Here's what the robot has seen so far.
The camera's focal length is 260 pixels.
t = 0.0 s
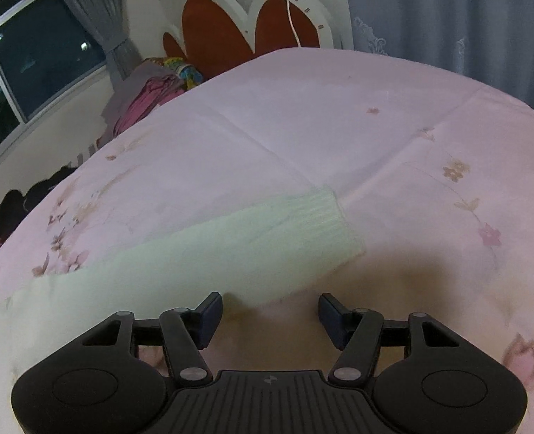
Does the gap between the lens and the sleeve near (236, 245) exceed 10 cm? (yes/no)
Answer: yes
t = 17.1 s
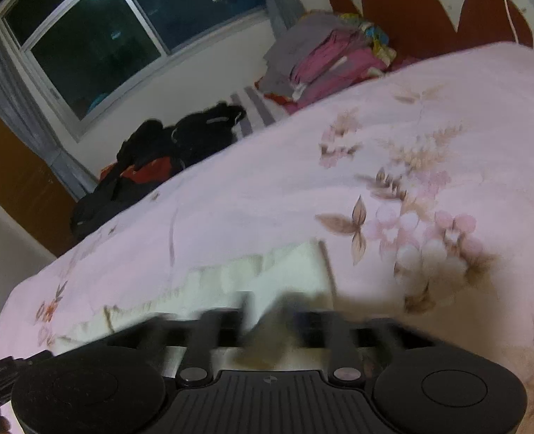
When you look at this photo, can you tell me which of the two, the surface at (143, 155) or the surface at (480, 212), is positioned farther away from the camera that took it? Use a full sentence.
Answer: Checking the surface at (143, 155) against the surface at (480, 212), the farther from the camera turns out to be the surface at (143, 155).
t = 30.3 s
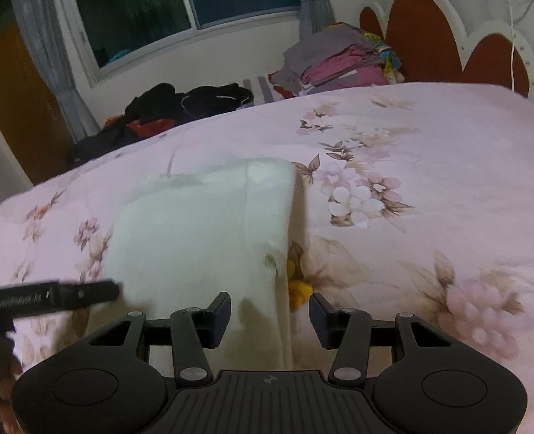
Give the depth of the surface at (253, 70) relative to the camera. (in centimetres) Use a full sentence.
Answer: Seen from the camera, the surface at (253, 70) lies at a depth of 168.5 cm.
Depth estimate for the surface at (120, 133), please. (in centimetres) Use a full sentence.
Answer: In this image, the depth of the surface at (120, 133) is roughly 110.2 cm.
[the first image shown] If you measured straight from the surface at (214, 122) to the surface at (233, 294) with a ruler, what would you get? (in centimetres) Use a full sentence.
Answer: Going straight from the surface at (214, 122) to the surface at (233, 294) covers 28.1 cm.
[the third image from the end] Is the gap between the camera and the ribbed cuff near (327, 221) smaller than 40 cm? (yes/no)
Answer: yes
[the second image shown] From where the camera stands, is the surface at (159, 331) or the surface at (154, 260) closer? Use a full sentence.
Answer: Looking at the surface at (159, 331) and the surface at (154, 260), the camera sits closer to the surface at (159, 331).
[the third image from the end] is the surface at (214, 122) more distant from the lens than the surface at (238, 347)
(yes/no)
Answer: yes
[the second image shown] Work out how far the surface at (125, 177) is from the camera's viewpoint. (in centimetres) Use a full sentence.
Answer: Seen from the camera, the surface at (125, 177) lies at a depth of 108.8 cm.
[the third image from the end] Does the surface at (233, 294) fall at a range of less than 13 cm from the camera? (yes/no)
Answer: no
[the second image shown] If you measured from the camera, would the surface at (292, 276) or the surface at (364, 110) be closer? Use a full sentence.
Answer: Looking at the surface at (292, 276) and the surface at (364, 110), the camera sits closer to the surface at (292, 276).
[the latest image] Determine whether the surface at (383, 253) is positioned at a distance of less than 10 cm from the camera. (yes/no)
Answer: no
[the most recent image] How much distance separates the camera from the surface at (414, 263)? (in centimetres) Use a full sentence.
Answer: By my estimate, the surface at (414, 263) is 20.1 cm from the camera.
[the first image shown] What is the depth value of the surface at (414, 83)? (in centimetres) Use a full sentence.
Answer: Relative to the camera, the surface at (414, 83) sits at a depth of 32.4 cm.
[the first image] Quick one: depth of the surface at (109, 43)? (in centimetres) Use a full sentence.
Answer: The camera is separated from the surface at (109, 43) by 121.5 cm.
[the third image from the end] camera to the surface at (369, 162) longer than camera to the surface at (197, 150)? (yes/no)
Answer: no
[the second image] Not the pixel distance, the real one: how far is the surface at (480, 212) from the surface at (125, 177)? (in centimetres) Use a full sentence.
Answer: The distance of the surface at (480, 212) from the surface at (125, 177) is about 125.6 cm.
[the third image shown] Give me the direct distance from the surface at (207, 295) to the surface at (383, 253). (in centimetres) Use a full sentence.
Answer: Going straight from the surface at (207, 295) to the surface at (383, 253) covers 15.5 cm.
